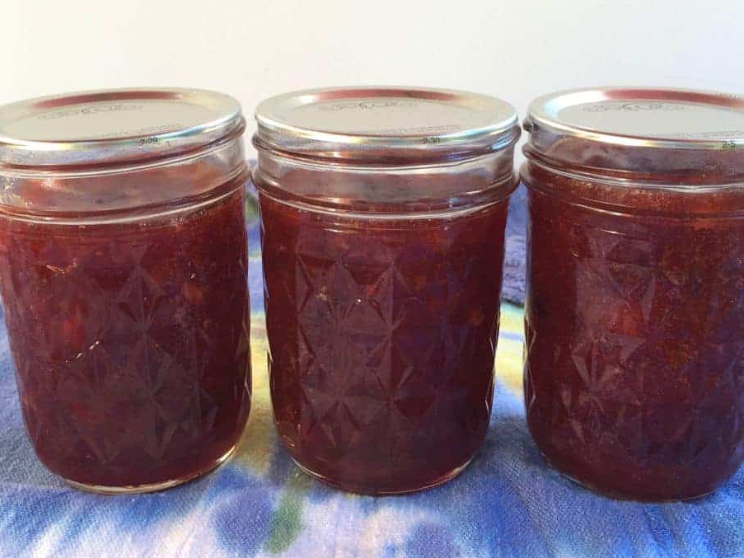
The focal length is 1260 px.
Q: Tell me the distance between the jar with red jam near (654,281) and the jar lid near (666,131). Round it. Tell me briefly.
A: Straight line: 4 cm.
Q: Range to the jar with red jam near (654,281)? Round it. Tell me briefly.
A: The camera is 30 cm from the jar with red jam near (654,281).
Q: Range to the jar lid near (666,131)? Round it. Tell me briefly.
A: 30 cm.
